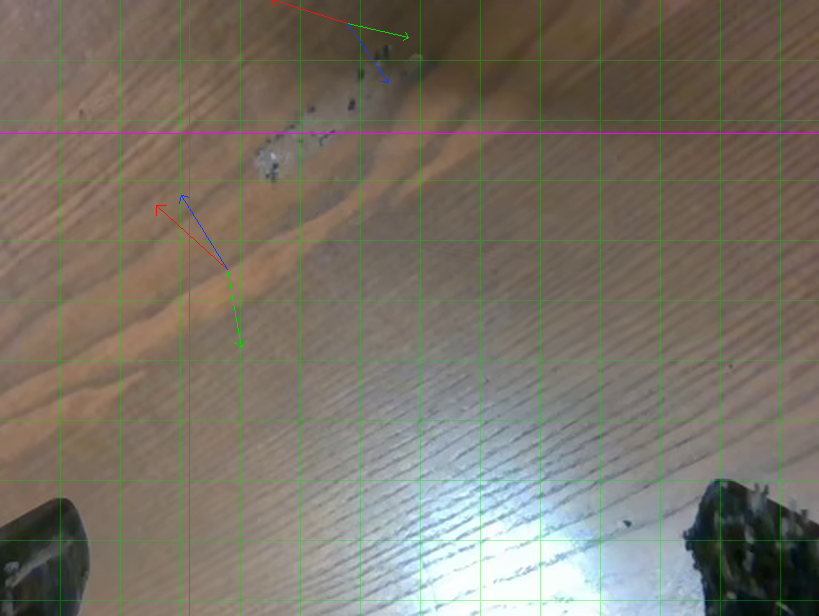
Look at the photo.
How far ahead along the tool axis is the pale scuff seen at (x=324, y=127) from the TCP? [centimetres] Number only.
19.2

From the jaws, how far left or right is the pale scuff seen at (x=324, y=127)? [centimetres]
2.1 to the left

